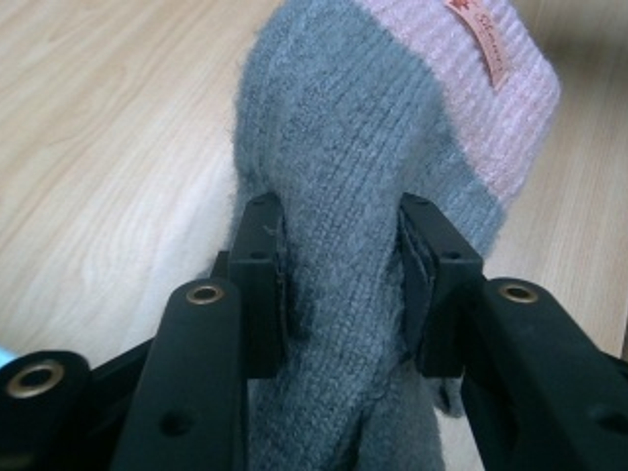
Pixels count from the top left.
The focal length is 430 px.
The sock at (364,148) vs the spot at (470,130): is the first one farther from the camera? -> No.
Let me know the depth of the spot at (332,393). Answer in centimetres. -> About 8.9 centimetres.
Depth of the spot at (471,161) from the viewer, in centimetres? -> About 12.3 centimetres.
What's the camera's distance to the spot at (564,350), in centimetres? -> About 6.2 centimetres.
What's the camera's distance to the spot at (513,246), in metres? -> About 0.254 metres.
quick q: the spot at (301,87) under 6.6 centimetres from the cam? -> No.
